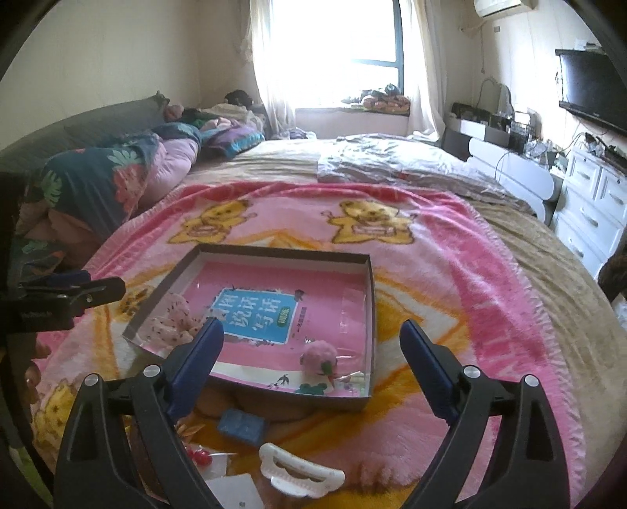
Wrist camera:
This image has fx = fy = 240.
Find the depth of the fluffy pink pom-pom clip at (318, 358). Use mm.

Roughly 226 millimeters.

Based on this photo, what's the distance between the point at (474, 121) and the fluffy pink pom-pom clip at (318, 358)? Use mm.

Approximately 2852 millimeters.

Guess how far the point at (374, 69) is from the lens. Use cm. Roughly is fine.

Approximately 232 centimeters.

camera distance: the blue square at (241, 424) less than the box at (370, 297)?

Yes.

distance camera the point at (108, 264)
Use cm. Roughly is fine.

Its depth is about 43 centimeters.

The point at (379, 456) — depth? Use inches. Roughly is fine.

Maybe 6 inches.

